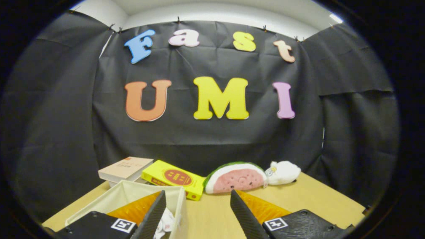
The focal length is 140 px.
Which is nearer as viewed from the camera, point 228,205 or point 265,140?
point 228,205

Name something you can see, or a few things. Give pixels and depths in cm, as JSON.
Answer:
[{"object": "wooden table", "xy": [306, 193], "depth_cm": 40.6}, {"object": "pale book", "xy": [125, 169], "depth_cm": 44.6}, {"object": "watermelon-slice plush", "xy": [237, 178], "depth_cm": 50.5}, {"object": "yellow book", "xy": [174, 178], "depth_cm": 49.3}, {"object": "small white plush", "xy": [283, 172], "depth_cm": 54.0}]

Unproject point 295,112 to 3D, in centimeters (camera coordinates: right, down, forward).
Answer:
(61.9, -7.1, 88.0)

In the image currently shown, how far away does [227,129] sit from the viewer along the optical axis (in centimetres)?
84.7

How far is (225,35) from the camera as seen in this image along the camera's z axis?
0.91m

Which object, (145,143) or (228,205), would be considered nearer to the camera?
(228,205)

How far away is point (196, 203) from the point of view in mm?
412

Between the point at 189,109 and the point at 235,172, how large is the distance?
1.698 feet

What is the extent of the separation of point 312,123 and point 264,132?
0.45 meters

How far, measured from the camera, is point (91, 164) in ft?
2.10

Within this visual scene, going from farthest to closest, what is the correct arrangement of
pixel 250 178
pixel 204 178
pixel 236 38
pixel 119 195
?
1. pixel 236 38
2. pixel 204 178
3. pixel 250 178
4. pixel 119 195

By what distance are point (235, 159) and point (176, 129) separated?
17.12 inches

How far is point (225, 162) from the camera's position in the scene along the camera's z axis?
825mm

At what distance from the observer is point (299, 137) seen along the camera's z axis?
860 millimetres

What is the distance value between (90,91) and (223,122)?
3.525 feet

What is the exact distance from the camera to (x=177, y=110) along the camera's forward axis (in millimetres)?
832

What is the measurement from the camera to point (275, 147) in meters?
0.87

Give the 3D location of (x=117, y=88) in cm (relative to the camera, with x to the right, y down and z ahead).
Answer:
(-68.9, -28.5, 79.9)
